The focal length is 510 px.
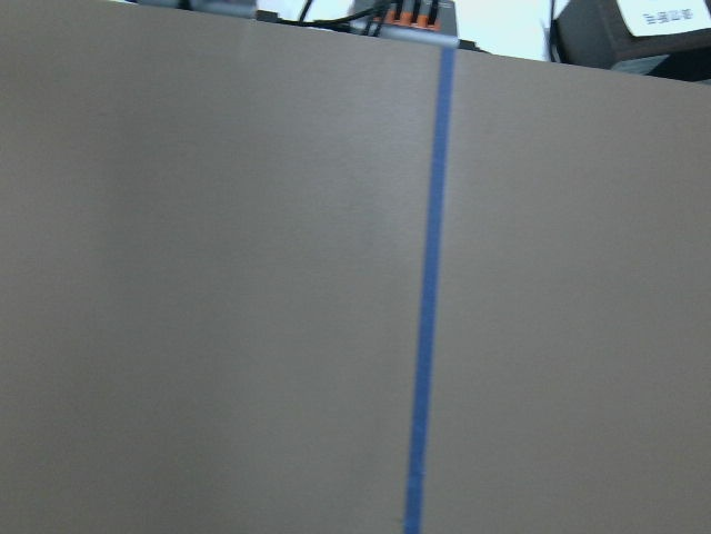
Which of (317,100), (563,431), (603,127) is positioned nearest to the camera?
(563,431)

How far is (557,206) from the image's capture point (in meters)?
0.344

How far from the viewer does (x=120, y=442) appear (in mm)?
278

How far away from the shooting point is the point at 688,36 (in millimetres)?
434

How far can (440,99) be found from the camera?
348 mm

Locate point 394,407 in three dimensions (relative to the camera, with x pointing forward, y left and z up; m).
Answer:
(0.304, -0.022, -0.084)

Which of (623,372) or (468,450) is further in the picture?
(623,372)

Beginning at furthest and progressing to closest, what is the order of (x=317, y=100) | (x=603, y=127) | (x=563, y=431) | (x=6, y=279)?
(x=603, y=127) → (x=317, y=100) → (x=563, y=431) → (x=6, y=279)

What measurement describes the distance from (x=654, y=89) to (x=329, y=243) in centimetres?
26.4

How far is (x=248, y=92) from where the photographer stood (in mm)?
332

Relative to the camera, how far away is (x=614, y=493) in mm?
310

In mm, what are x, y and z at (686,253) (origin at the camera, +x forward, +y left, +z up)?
(349, -224, 8)

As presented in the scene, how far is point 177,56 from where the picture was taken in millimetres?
331

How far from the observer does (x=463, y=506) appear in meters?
0.298

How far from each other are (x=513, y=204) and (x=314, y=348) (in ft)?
0.528

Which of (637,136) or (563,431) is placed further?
(637,136)

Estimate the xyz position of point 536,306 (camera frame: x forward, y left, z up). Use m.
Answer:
(0.328, -0.114, -0.026)

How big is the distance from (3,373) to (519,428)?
295mm

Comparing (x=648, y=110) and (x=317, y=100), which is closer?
(x=317, y=100)

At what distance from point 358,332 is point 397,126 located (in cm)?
13.8

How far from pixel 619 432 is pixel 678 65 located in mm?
334

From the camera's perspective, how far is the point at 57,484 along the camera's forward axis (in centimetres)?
27.0

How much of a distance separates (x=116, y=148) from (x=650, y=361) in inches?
14.25
